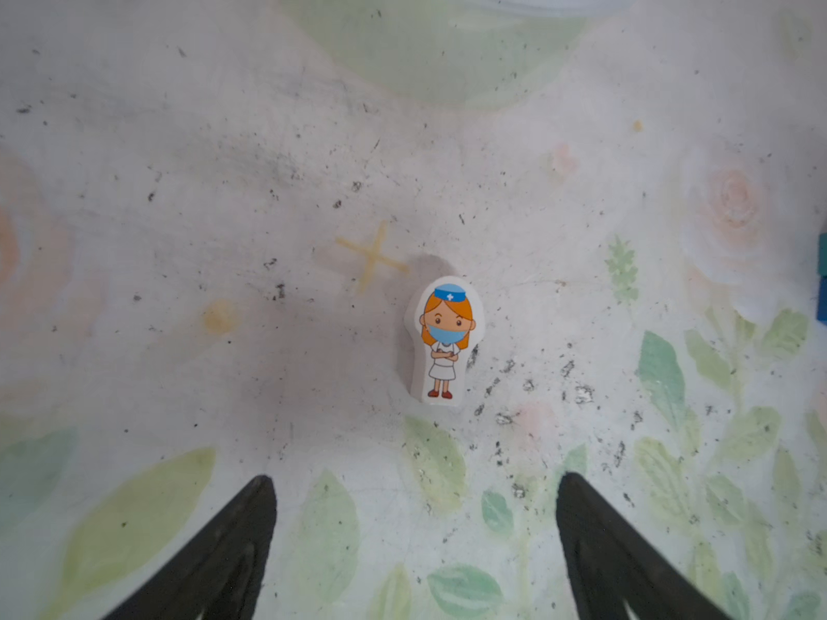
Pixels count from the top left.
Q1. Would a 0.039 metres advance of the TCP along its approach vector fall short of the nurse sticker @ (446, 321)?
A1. Yes

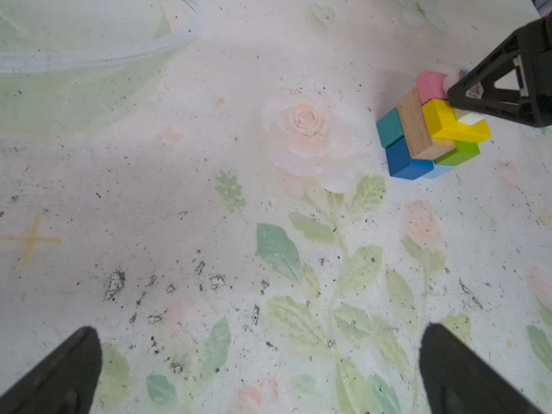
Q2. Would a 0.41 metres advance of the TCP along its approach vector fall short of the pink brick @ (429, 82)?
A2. No

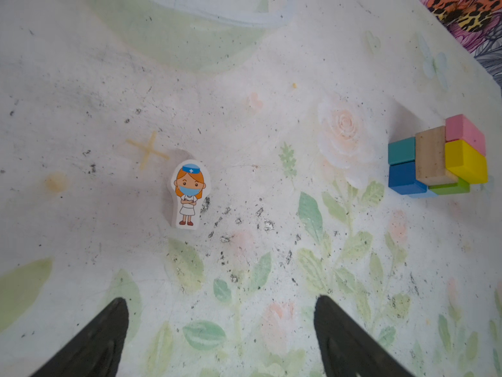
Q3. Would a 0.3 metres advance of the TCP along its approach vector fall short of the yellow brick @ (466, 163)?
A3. No

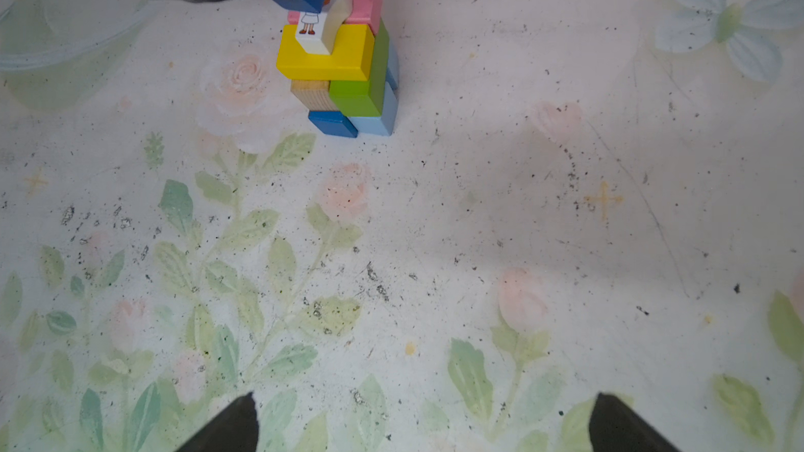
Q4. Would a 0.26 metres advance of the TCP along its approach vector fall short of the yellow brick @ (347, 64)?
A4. No

